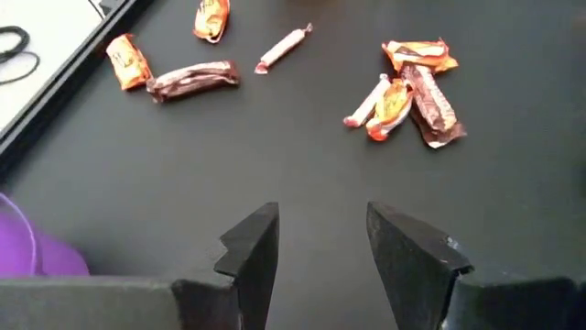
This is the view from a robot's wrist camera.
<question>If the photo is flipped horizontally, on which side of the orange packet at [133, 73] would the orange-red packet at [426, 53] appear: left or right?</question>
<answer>left</answer>
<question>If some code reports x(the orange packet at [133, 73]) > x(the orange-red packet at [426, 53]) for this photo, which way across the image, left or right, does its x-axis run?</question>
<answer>left</answer>
